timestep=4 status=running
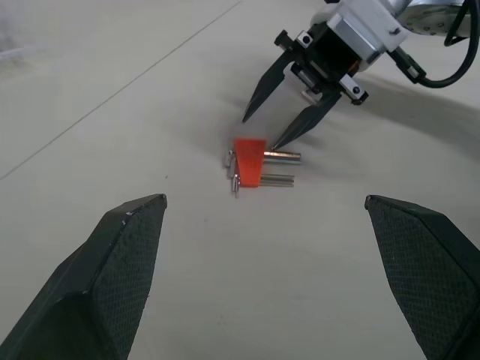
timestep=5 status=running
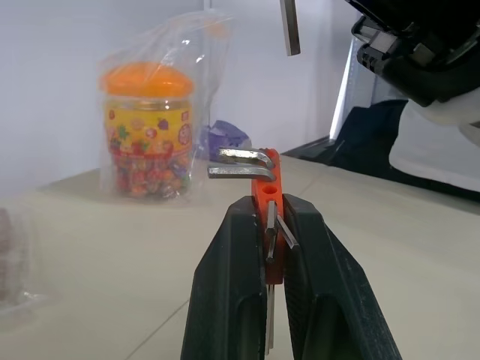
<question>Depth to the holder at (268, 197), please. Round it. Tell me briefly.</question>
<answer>Maybe 8 centimetres.</answer>
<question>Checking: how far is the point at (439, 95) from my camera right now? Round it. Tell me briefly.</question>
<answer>12 centimetres from the camera.</answer>
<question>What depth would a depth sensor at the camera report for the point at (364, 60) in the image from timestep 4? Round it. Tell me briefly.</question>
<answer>Maybe 20 centimetres.</answer>
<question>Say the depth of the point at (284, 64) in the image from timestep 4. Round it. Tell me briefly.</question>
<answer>Maybe 24 centimetres.</answer>
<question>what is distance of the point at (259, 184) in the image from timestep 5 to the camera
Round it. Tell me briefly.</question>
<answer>Looks like 9 centimetres.</answer>
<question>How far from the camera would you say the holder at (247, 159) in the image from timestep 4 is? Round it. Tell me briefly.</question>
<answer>Around 24 centimetres.</answer>
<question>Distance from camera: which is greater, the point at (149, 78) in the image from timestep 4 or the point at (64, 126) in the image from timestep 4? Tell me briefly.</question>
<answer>My answer is the point at (149, 78) in the image from timestep 4.</answer>
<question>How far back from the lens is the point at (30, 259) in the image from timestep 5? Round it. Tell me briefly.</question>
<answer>Looks like 32 centimetres.</answer>
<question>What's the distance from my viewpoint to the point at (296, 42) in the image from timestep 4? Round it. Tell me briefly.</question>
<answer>About 22 centimetres from the camera.</answer>
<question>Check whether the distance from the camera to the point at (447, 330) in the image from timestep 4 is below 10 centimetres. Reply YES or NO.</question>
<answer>YES</answer>
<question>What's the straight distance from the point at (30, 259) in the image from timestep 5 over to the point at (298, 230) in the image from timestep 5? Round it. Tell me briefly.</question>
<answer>About 35 centimetres.</answer>
